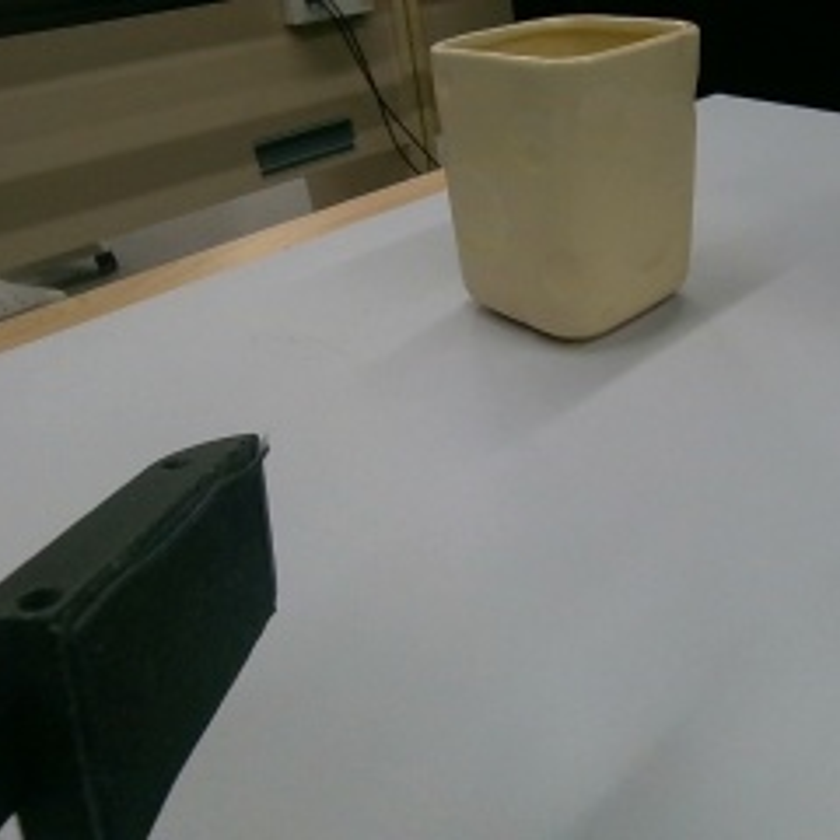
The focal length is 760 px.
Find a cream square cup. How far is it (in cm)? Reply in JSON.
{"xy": [572, 166], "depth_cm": 26.4}
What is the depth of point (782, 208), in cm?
41.9
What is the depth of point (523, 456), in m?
0.256
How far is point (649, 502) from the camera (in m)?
0.233
